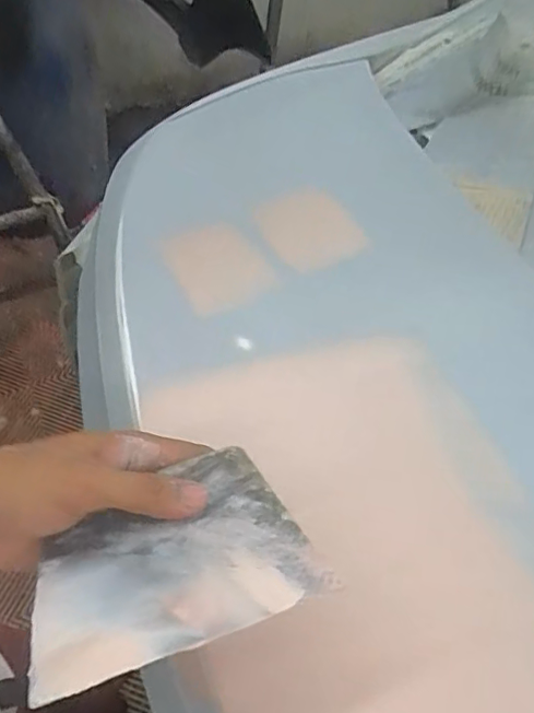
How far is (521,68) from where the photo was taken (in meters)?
0.607

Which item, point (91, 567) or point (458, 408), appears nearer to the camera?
point (91, 567)

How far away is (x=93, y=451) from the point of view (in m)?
0.323

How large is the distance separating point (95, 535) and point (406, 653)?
0.606 ft

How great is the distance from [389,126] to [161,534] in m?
0.528

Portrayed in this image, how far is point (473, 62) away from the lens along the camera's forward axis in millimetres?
667

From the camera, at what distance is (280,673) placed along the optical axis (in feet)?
1.100

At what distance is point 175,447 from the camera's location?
0.348 meters

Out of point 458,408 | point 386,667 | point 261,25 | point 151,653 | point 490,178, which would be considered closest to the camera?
point 151,653

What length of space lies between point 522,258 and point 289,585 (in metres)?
0.367

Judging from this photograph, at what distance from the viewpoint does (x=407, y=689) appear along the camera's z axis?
13.06 inches

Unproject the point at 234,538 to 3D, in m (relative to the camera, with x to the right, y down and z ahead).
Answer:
(-0.017, 0.094, 0.313)

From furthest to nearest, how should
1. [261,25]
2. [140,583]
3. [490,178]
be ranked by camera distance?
[261,25] → [490,178] → [140,583]

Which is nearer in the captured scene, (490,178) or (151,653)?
(151,653)

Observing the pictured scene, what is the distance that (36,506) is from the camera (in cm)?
29.8

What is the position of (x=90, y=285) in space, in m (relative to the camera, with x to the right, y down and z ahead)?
(-0.172, -0.068, 0.592)

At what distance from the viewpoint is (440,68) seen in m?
0.690

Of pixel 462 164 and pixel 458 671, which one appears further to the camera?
pixel 462 164

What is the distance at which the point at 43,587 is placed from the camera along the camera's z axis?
29.8 centimetres

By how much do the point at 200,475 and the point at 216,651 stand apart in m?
0.100

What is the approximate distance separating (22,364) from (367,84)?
1.375 m

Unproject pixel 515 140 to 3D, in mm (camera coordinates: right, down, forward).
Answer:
(228, -197, 574)

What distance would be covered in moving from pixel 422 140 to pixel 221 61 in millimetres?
1692
